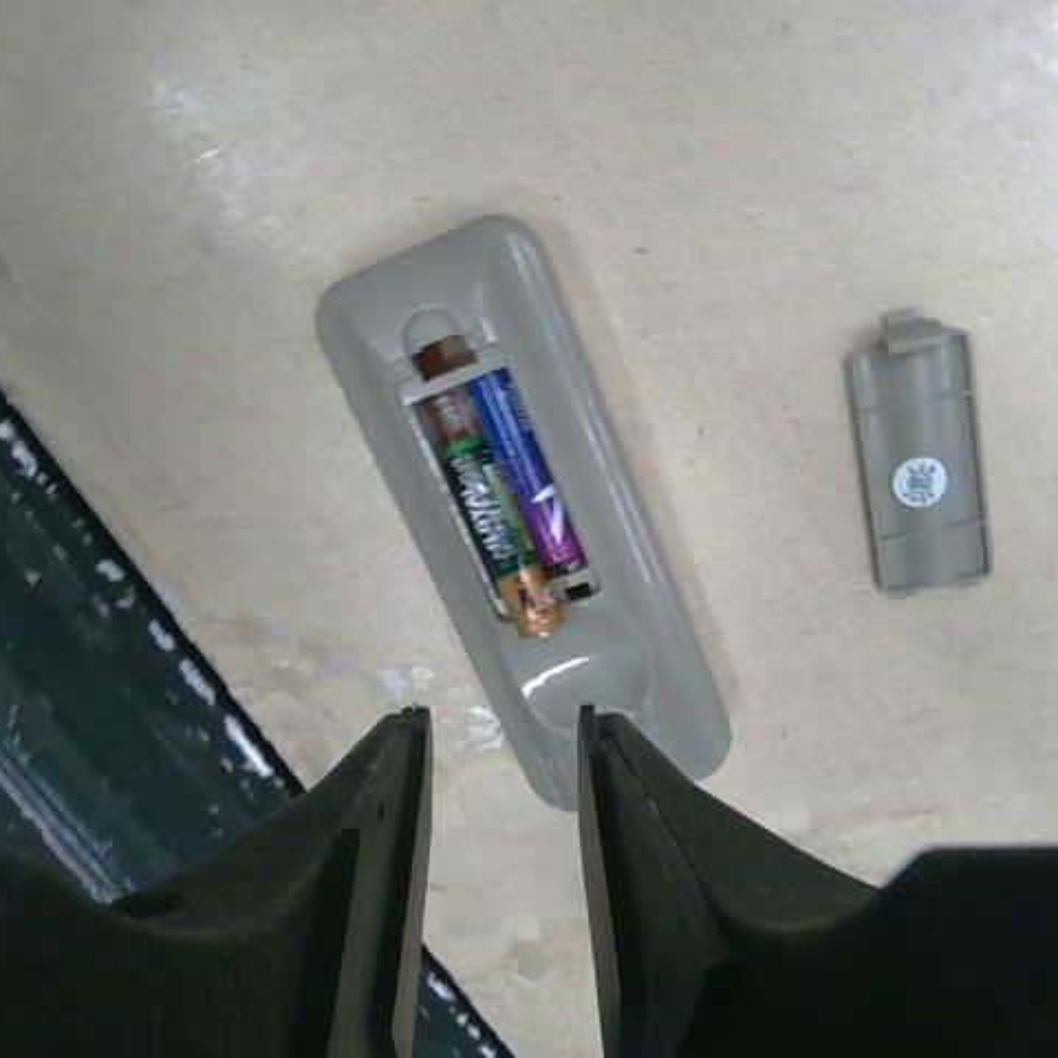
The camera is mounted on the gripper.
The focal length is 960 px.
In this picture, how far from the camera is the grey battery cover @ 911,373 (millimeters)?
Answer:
About 196 mm
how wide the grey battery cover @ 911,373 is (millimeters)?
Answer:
About 24 mm
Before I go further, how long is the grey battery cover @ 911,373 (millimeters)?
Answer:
About 61 mm
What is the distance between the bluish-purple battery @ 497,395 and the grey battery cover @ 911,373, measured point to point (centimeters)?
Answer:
About 8.6 cm
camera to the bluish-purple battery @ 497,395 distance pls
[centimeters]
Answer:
About 19.0 cm
